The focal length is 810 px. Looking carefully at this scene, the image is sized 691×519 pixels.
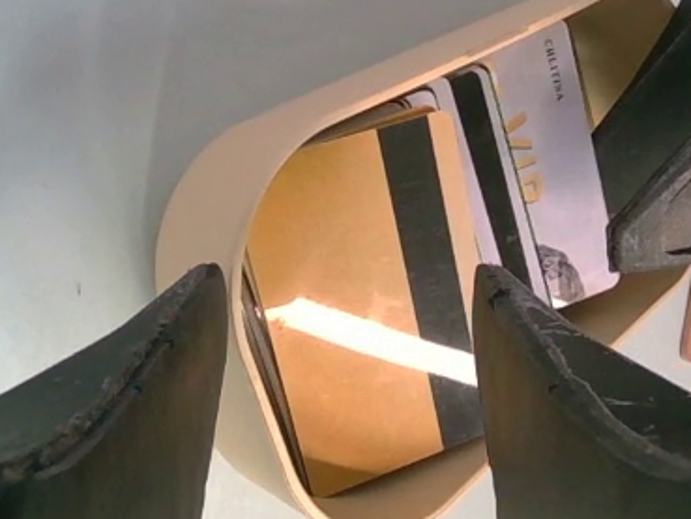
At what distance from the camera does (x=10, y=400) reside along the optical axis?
0.089 metres

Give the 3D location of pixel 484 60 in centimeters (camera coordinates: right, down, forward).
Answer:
(3.7, -5.2, 20.8)

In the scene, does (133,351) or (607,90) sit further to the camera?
(607,90)

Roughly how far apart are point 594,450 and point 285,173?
0.113 meters

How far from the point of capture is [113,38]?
18.0 cm

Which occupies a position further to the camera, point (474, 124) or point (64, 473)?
point (474, 124)

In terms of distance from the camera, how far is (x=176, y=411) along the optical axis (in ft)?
0.350

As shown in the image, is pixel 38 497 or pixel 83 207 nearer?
pixel 38 497

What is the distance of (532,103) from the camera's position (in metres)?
0.220

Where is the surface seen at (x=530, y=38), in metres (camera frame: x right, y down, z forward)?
(0.050, -0.060, 0.214)

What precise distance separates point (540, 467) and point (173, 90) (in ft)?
0.436

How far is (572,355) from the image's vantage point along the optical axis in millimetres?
100

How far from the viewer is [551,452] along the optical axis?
8.8 centimetres

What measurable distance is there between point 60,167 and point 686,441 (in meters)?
0.144

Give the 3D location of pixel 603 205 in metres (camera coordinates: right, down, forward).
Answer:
(0.078, -0.017, 0.241)

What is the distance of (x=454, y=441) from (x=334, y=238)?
0.214 ft

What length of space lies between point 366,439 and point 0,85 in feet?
0.383

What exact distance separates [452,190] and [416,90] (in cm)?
2.5

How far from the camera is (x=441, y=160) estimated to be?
0.622ft

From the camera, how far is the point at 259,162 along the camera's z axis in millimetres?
164

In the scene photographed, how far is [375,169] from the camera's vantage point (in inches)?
7.20

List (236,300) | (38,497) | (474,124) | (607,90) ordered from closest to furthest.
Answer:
(38,497)
(236,300)
(474,124)
(607,90)

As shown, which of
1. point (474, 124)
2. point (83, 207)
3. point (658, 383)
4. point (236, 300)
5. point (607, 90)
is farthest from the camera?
point (607, 90)
